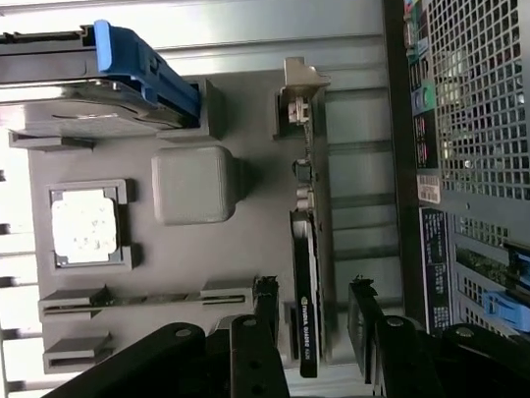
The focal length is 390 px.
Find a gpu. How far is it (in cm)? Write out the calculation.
Pixel: (308, 277)
Endpoints: (301, 210), (312, 378)
Size in the image = √((312 - 301)² + (378 - 210)²) = 168 px
Actual size ≈ 9.4 cm
Depth = focal length × actual size / size in the image = 390 × 9.4 / 168 = 21.8 cm
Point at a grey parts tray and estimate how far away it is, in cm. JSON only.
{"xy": [244, 253], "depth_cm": 28.3}
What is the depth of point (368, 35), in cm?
28.5
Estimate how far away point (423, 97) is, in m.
0.250
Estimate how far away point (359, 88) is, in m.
0.286
